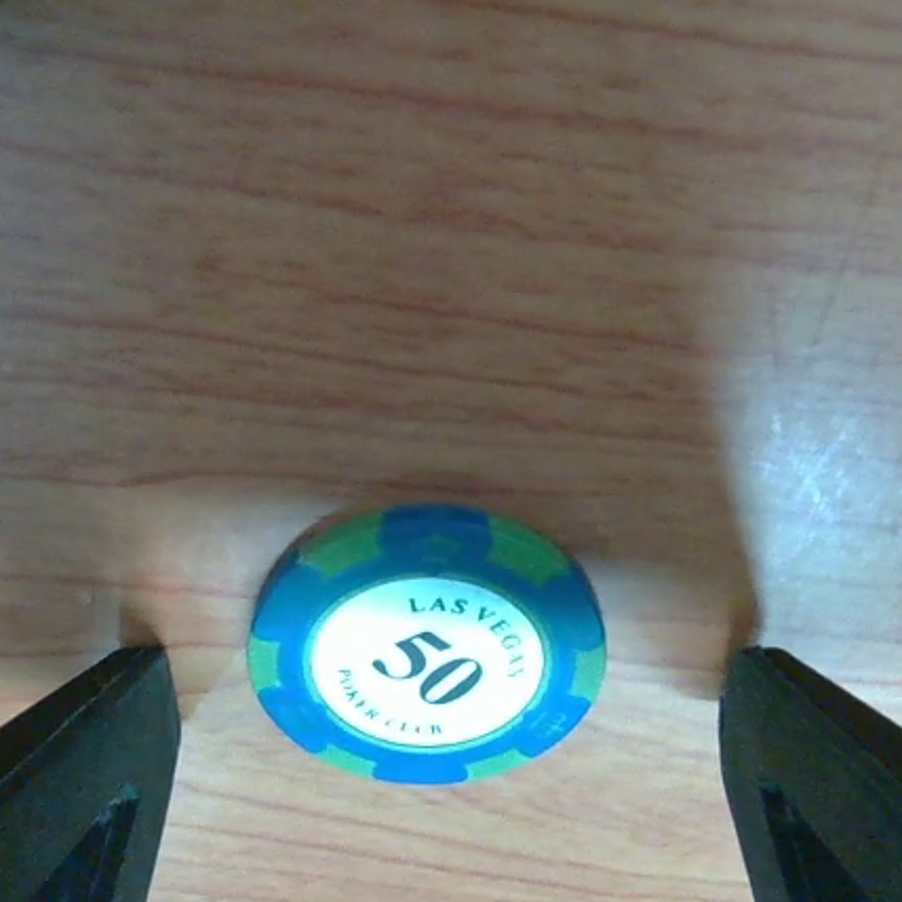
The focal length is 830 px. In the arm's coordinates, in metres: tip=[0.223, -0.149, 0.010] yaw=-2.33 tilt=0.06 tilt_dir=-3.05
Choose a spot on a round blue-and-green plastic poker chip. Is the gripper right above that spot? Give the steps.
Round blue-and-green plastic poker chip: pixel (428, 641)
Where the gripper would land: (451, 697)
Gap right in the picture ≈ -0.003 m
Gap up in the picture ≈ 0.011 m
Picture right, in the arm's axes = (cos(yaw), sin(yaw)) = (cos(-2.33), sin(-2.33)) = (-0.688, -0.725)
Picture up, in the arm's axes = (-sin(yaw), cos(yaw)) = (0.725, -0.688)
Move = gap right · picture right + gap up · picture up = -0.003 · (-0.688, -0.725) + 0.011 · (0.725, -0.688) = (0.010, -0.005) m
Goal = tip + move = (0.223, -0.149) + (0.010, -0.005) = (0.233, -0.154) m
Length of the move = √(0.010² + (-0.005)²) = 0.011 m
Lined up (within 0.02 m)? 0.011 < 0.02, so yes
